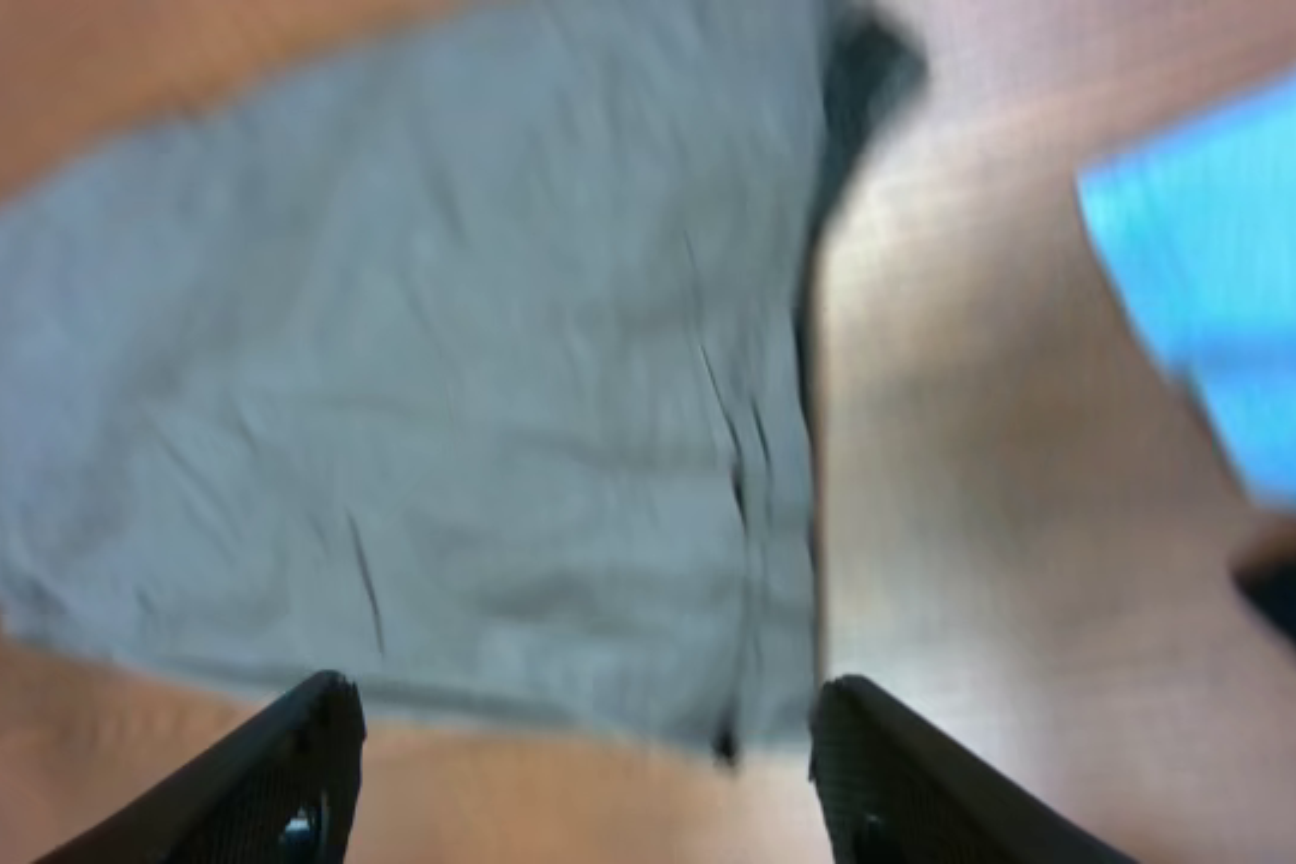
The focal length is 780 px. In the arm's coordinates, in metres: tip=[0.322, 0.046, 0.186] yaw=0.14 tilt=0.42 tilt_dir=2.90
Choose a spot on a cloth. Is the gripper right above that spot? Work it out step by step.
Cloth: at (1225, 207)
Spot straight below the gripper: (808, 385)
Offset right in the picture ≈ 0.107 m
Offset up in the picture ≈ 0.061 m
Picture right, in the arm's axes = (cos(yaw), sin(yaw)) = (cos(0.14), sin(0.14)) = (0.990, 0.140)
Picture up, in the arm's axes = (-sin(yaw), cos(yaw)) = (-0.140, 0.990)
Move = offset right × picture right + offset up × picture up = 0.107 × (0.990, 0.140) + 0.061 × (-0.140, 0.990) = (0.097, 0.075) m
New position = tip + move = (0.322, 0.046) + (0.097, 0.075) = (0.419, 0.121) m
Distance to move = √(0.097² + 0.075²) = 0.123 m
Lined up (within 0.02 m)? 0.123 ≥ 0.02, so no
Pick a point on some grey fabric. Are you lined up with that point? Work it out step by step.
Grey fabric: at (349, 361)
Spot straight below the gripper: (808, 385)
Offset right in the picture ≈ -0.202 m
Offset up in the picture ≈ -0.007 m (measured parallel to the ground, though from here the point appears above the landing spot)
Picture right, in the arm's axes = (cos(yaw), sin(yaw)) = (cos(0.14), sin(0.14)) = (0.990, 0.140)
Picture up, in the arm's axes = (-sin(yaw), cos(yaw)) = (-0.140, 0.990)
Move = offset right × picture right + offset up × picture up = -0.202 × (0.990, 0.140) + (-0.007) × (-0.140, 0.990) = (-0.199, -0.035) m
New position = tip + move = (0.322, 0.046) + (-0.199, -0.035) = (0.123, 0.011) m
Distance to move = √((-0.199)² + (-0.035)²) = 0.202 m
Lined up (within 0.02 m)? 0.202 ≥ 0.02, so no
